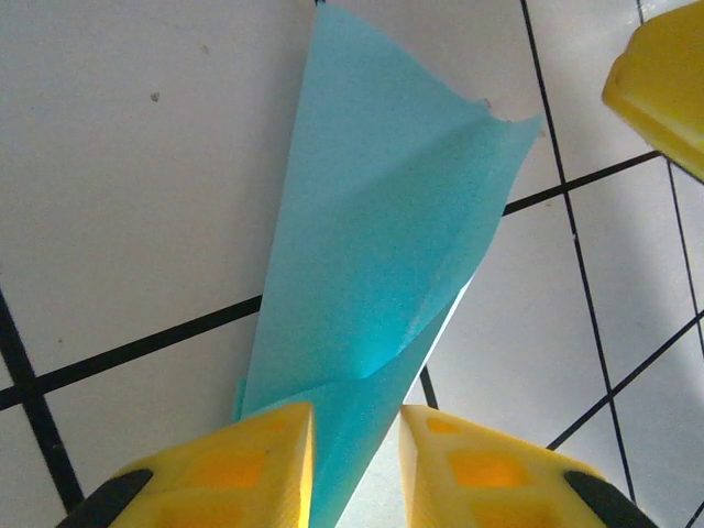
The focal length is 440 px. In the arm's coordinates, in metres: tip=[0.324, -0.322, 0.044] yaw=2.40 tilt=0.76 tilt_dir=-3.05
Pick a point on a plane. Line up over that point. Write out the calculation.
Plane: pixel (385, 253)
Going straight down, the gripper lands at: (293, 397)
Error right in the picture ≈ 0.029 m
Error up in the picture ≈ 0.042 m
Picture right, in the arm's axes = (cos(yaw), sin(yaw)) = (cos(2.40), sin(2.40)) = (-0.737, 0.675)
Picture up, in the arm's axes = (-sin(yaw), cos(yaw)) = (-0.675, -0.737)
Move = error right * picture right + error up * picture up = 0.029 * (-0.737, 0.675) + 0.042 * (-0.675, -0.737) = (-0.050, -0.011) m
New position = tip + move = (0.324, -0.322) + (-0.050, -0.011) = (0.274, -0.333) m
Length of the move = sqrt((-0.050)^2 + (-0.011)^2) = 0.051 m
Lined up before moving (within 0.02 m)? 0.051 >= 0.02, so no
